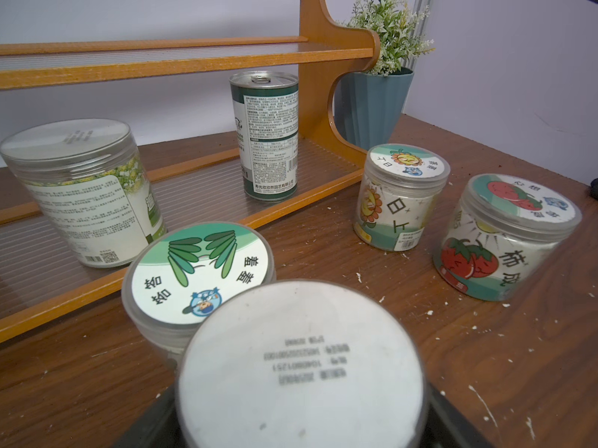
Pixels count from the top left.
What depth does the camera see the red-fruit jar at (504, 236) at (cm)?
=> Around 20.7 cm
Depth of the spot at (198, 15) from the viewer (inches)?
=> Around 18.4 in
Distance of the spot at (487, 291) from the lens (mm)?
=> Around 235 mm
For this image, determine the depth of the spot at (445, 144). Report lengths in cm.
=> Around 56.0 cm
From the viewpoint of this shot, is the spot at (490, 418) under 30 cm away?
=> Yes
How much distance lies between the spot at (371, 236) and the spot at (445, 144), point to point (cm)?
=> Around 39.9 cm
